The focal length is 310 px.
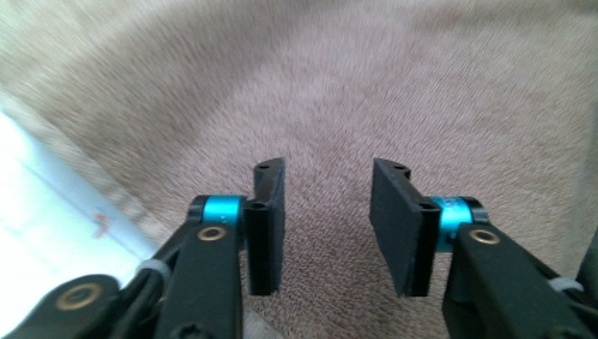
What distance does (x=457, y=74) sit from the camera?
15.8cm

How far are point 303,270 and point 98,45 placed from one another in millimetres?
162

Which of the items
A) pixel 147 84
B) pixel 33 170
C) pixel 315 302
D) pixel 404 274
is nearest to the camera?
pixel 404 274

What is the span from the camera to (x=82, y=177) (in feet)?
0.416

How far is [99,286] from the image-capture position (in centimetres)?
5.5

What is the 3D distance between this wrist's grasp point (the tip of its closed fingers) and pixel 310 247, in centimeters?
2.2

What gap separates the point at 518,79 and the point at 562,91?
2.1 cm

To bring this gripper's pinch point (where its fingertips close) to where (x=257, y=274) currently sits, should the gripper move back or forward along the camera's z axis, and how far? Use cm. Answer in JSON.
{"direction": "back", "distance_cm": 3.8}

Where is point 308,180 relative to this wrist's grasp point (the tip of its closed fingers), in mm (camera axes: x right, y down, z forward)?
(-6, -3, 14)

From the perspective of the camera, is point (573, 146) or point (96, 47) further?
point (96, 47)

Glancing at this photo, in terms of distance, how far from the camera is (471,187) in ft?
0.417

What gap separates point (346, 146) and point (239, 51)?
0.079m

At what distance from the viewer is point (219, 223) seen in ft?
0.240

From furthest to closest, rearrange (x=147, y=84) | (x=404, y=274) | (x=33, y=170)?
1. (x=147, y=84)
2. (x=33, y=170)
3. (x=404, y=274)

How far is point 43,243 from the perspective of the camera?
114 mm

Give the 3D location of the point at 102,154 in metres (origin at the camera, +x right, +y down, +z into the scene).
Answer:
(-0.085, -0.006, 0.131)

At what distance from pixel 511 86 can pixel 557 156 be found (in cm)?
4.1

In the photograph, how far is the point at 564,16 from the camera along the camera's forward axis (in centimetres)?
18.0

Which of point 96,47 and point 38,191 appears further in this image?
point 96,47

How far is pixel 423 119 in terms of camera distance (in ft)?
0.470

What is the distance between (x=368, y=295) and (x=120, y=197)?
0.102 meters

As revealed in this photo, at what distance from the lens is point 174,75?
153 mm

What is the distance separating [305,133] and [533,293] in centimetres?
10.1

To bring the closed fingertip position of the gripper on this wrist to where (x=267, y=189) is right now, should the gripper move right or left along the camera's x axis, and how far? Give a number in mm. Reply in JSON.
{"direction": "left", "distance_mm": 18}

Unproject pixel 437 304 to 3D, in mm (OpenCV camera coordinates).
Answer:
(41, 40, 89)

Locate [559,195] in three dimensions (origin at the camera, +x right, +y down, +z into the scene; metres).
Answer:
(0.108, 0.011, 0.126)

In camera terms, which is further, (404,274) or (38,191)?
(38,191)
